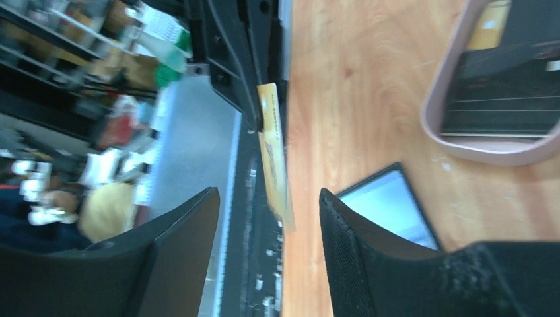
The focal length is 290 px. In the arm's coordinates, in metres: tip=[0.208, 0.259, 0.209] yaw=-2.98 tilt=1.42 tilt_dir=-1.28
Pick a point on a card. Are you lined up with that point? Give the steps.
Card: pixel (271, 140)
Where the gripper would land, going straight down: (398, 249)
Error right in the image ≈ -0.005 m
Error up in the image ≈ 0.039 m
Image right, in the arm's axes = (cos(yaw), sin(yaw)) = (cos(-2.98), sin(-2.98)) = (-0.987, -0.161)
Image up, in the arm's axes = (-sin(yaw), cos(yaw)) = (0.161, -0.987)
Move = error right × image right + error up × image up = -0.005 × (-0.987, -0.161) + 0.039 × (0.161, -0.987) = (0.011, -0.038) m
Target = tip + move = (0.208, 0.259) + (0.011, -0.038) = (0.219, 0.221) m
Distance to move = √(0.011² + (-0.038)²) = 0.040 m
Lined up (within 0.02 m)? 0.040 ≥ 0.02, so no
